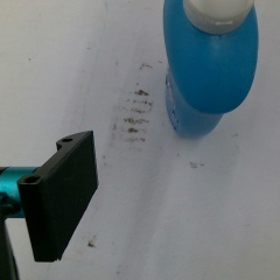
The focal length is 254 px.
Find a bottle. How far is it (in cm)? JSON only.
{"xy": [211, 57], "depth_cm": 13.0}
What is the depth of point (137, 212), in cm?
28.4
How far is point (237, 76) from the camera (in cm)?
13.6
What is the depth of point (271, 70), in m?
0.30
